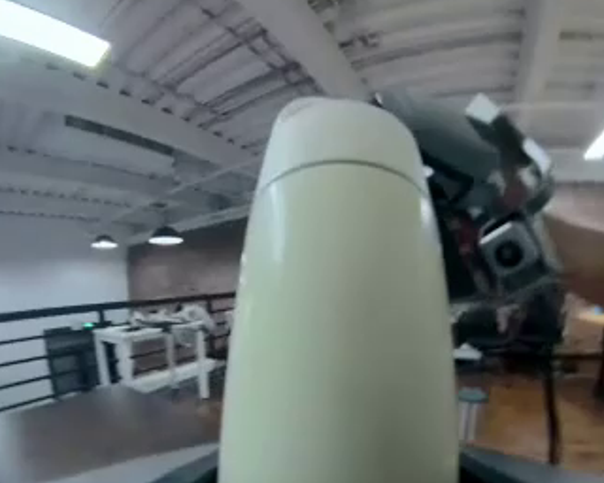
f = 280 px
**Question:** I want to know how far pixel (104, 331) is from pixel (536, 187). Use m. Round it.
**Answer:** around 2.68 m

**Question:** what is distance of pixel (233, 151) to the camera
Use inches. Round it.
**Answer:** around 145 in

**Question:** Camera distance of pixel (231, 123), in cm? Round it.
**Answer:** around 324 cm

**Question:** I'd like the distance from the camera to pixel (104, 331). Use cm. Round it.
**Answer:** around 203 cm

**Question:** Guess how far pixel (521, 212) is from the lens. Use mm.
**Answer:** around 160 mm

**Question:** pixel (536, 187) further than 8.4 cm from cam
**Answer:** yes

